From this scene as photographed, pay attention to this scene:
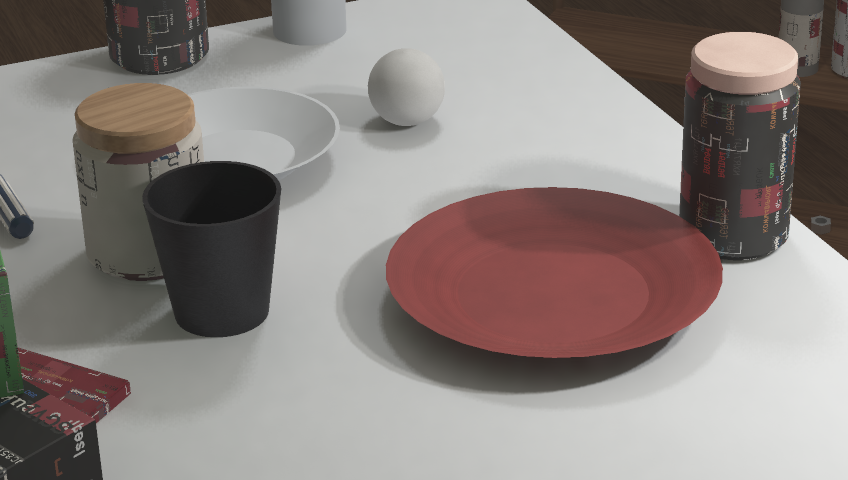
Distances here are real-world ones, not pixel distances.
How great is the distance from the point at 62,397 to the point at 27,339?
0.282 ft

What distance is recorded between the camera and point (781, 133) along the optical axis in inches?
49.11

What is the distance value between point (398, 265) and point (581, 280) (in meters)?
0.117

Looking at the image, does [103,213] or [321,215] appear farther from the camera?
[321,215]

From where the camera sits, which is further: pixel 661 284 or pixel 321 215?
pixel 321 215

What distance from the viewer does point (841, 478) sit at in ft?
3.560

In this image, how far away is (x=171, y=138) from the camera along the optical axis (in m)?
1.243

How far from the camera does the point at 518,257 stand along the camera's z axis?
4.242 ft

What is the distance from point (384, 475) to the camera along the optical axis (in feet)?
3.598

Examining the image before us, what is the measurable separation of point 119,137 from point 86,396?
0.172 meters

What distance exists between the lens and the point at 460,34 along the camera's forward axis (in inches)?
63.61

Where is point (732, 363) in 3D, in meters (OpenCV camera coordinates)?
(0.183, 0.073, 1.186)

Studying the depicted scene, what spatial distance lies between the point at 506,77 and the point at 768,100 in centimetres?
34.6

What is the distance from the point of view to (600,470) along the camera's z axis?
1096 mm

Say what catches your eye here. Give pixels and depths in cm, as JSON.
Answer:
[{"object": "ball", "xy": [406, 87], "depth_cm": 143.6}, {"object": "plate", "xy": [554, 272], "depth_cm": 127.5}]

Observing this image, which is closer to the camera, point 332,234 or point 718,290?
point 718,290

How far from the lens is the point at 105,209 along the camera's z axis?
1.258 metres

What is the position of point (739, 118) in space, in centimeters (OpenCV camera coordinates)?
(19.5, -7.5, 123.5)
